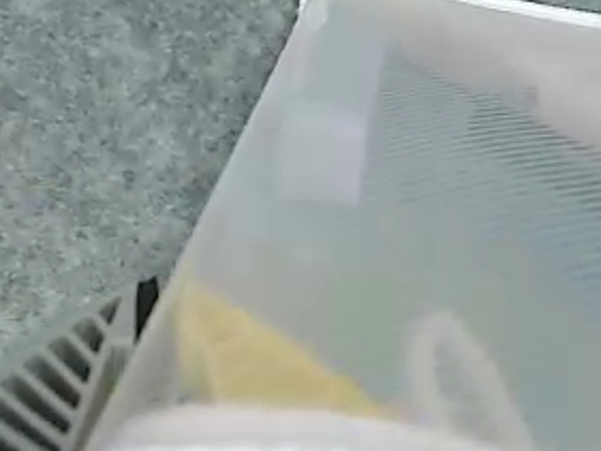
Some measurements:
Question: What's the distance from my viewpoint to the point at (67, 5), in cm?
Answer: 22.9 cm.

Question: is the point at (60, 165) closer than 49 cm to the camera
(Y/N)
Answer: Y.

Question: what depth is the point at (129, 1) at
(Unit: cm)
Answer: 23.2 cm.

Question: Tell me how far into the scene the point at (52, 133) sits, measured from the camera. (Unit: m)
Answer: 0.238 m.

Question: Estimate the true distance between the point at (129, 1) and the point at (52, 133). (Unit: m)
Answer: 0.038 m.

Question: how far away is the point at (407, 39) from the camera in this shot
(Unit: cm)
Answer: 18.6 cm.

